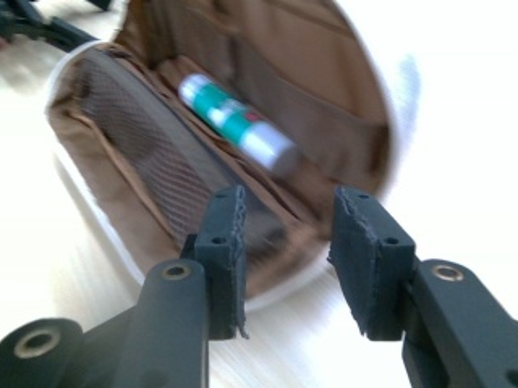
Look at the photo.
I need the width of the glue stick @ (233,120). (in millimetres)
23 millimeters.
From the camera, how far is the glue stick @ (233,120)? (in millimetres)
218 millimeters.
